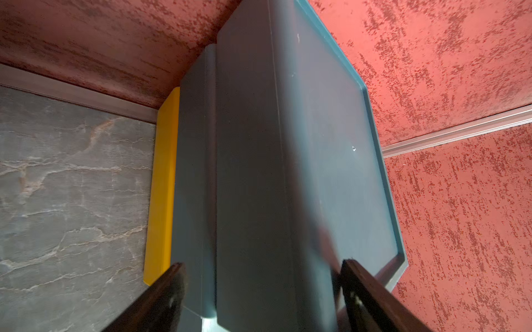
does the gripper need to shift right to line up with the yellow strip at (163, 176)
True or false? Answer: false
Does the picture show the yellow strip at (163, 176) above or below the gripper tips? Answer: above
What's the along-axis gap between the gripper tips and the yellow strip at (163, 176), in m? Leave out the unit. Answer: 0.113
